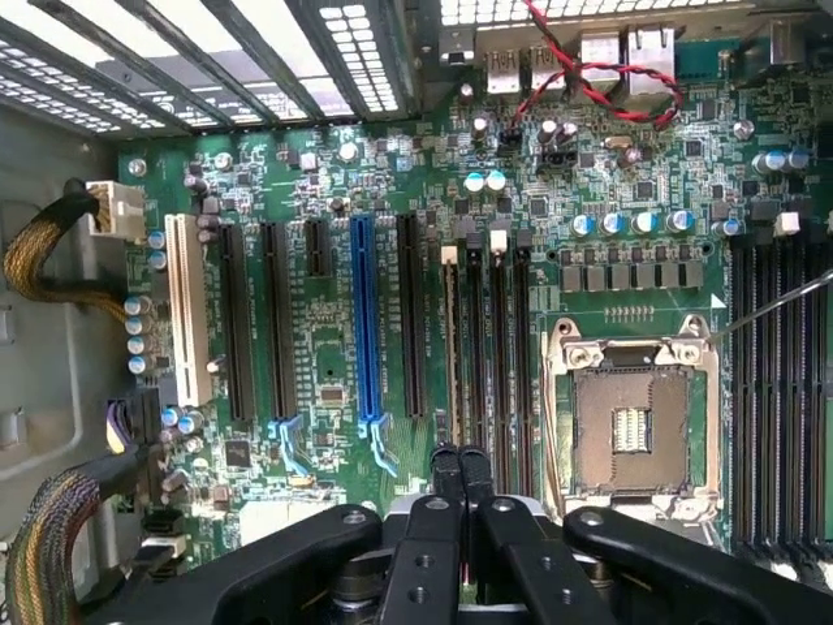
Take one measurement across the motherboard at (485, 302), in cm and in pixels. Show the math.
Actual span ≈ 30.7 cm
Endpoints: (129, 313), (824, 293)
Span in the image = √((824 - 129)² + (313 - 293)²) = 695 px
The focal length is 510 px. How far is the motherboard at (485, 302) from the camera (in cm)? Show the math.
Depth = focal length · actual span / span in the image = 510 · 30.7 / 695 = 22.5 cm
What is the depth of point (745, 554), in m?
0.22
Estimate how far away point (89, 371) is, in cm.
22.5
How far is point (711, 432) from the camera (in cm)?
22.6
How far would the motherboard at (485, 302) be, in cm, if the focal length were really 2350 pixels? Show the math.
Depth = focal length · actual span / span in the image = 2350 · 30.7 / 695 = 103.8 cm
